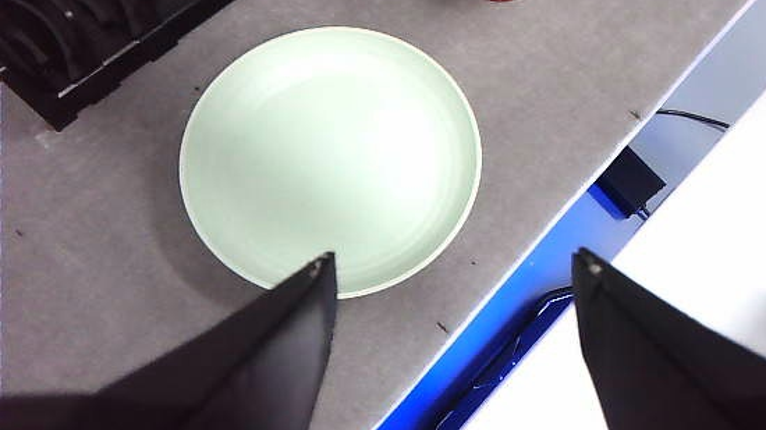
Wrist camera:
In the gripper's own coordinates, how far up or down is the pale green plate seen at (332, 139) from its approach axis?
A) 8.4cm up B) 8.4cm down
B)
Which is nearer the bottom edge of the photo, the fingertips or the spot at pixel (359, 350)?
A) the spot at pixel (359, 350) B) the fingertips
A)
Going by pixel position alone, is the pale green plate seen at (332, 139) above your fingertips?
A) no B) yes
B)
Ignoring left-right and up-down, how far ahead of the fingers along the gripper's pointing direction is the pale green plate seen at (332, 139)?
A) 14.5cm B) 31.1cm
B)
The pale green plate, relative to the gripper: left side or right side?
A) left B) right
A)
